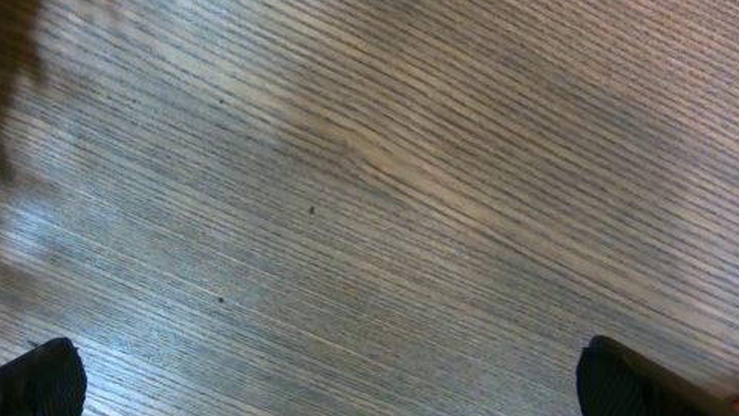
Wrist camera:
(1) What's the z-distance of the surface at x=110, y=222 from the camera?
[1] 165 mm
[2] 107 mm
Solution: 1
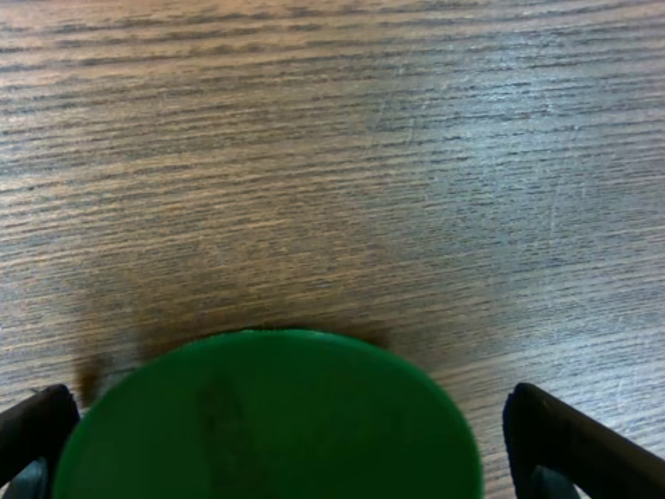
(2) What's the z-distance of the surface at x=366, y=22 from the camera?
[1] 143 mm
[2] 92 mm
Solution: 2
